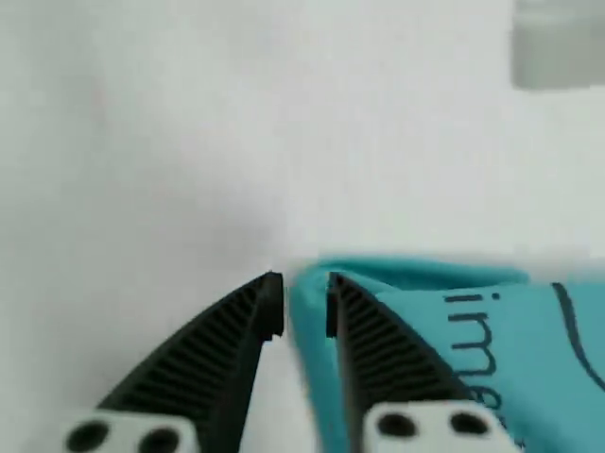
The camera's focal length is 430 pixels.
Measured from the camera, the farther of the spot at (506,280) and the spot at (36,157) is the spot at (36,157).
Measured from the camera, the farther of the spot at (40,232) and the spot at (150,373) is the spot at (40,232).
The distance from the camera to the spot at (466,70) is 14.0 cm.
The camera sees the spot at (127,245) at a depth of 15.8 cm.
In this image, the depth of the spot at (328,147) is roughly 14.7 cm.
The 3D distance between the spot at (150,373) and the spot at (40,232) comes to 10.4 cm.
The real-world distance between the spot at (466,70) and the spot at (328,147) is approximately 5.1 cm.
